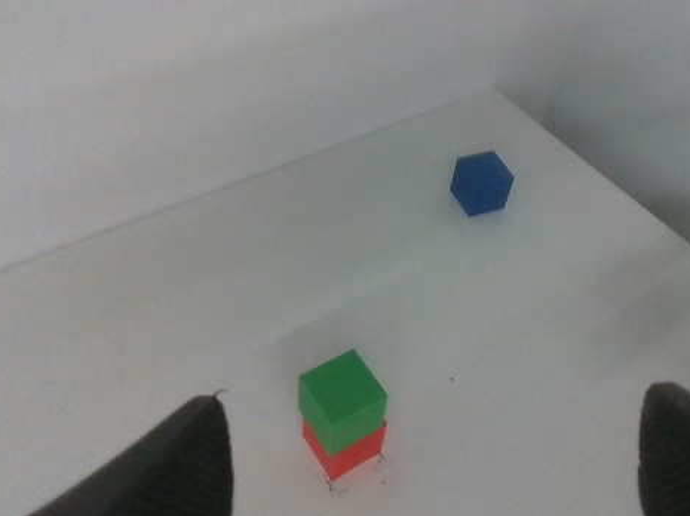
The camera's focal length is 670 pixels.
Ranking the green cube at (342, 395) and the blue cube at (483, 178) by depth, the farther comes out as the blue cube.
